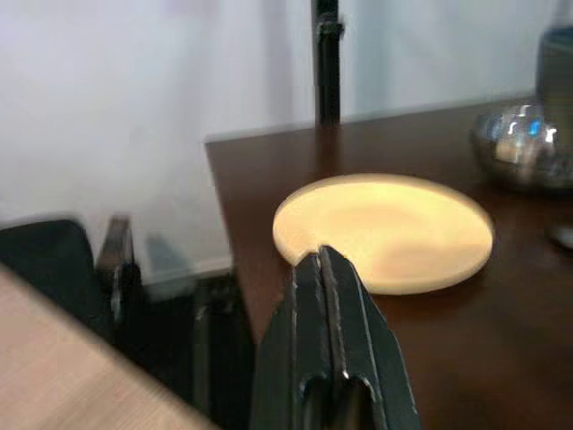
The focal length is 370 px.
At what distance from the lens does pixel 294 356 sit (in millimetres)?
68

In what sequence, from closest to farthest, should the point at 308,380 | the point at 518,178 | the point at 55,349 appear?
the point at 308,380
the point at 55,349
the point at 518,178

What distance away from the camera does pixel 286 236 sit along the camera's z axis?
1.209 feet

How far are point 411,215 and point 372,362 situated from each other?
364 mm

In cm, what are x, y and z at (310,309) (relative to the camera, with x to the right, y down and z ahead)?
(0.4, 2.1, 7.8)

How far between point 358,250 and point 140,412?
230 millimetres

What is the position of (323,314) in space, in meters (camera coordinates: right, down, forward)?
(0.007, 0.022, 0.077)

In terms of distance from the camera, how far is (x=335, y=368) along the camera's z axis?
66 millimetres

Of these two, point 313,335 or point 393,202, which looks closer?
point 313,335

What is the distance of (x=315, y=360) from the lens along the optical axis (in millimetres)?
67

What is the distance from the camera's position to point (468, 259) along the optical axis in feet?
1.05

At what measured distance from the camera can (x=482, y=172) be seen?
1.633 ft

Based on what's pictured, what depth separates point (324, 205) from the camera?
1.424 ft

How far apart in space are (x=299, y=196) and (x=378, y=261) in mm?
138

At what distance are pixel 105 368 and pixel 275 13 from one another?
97.0cm

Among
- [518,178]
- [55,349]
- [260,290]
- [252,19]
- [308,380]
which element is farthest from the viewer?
[252,19]

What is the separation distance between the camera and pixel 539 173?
0.41 metres

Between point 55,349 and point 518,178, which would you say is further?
point 518,178

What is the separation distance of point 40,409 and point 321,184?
1.148 ft

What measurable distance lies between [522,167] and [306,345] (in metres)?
0.44

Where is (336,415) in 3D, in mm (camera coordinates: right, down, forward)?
(8, 35, 64)

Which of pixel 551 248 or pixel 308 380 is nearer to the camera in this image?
pixel 308 380

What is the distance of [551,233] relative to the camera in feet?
1.17
